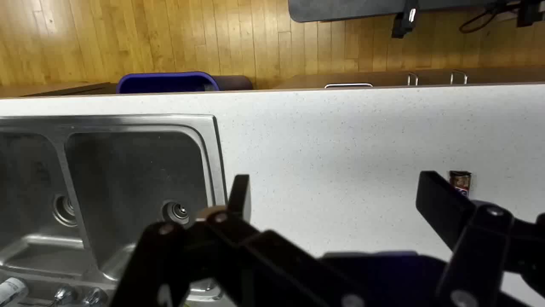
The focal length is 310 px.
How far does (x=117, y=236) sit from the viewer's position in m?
0.91

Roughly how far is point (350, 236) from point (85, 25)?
1676mm

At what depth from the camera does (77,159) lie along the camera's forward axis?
790 millimetres

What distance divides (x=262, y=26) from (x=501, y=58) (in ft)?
3.28

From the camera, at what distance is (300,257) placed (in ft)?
0.28

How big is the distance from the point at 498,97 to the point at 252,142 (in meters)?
0.44

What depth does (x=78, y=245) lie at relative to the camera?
38.18 inches

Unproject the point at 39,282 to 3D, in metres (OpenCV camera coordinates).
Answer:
(-0.685, 0.386, 0.904)

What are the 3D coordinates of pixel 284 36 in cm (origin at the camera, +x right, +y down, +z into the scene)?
(4.1, -50.9, 138.9)

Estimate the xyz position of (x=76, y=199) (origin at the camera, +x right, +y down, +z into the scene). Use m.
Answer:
(-0.511, 0.128, 0.798)

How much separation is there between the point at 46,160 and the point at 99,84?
841mm

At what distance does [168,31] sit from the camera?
58.97 inches

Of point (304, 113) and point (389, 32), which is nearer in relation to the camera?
point (304, 113)

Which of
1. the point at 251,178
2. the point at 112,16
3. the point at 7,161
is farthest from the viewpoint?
the point at 112,16

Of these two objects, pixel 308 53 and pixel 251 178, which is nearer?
pixel 251 178

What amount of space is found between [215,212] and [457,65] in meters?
1.46

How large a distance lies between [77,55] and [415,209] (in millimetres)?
1798

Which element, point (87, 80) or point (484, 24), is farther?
point (87, 80)

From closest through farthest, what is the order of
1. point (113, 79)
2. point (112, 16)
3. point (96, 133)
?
point (96, 133) < point (112, 16) < point (113, 79)

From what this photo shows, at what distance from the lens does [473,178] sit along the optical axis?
561 millimetres

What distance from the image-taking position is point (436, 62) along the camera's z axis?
130.1 centimetres

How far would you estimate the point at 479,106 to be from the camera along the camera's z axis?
52.3 centimetres

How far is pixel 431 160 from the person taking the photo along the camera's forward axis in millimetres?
568
